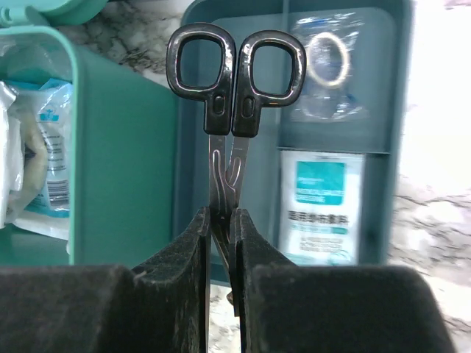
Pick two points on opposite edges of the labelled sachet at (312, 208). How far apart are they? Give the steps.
True span ≈ 5.8 cm
Edge pixels: (281, 206), (359, 211)
Span in pixels = √((359 − 281)² + (211 − 206)²) = 78 px
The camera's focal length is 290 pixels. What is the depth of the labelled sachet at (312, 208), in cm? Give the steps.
Distance = focal length × true span / span in pixels = 290 × 5.8 / 78 = 21.6 cm
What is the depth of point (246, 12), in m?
0.222
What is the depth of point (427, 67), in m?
0.195
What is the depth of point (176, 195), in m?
0.226
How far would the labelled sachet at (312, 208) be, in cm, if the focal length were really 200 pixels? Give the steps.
Distance = focal length × true span / span in pixels = 200 × 5.8 / 78 = 14.9 cm
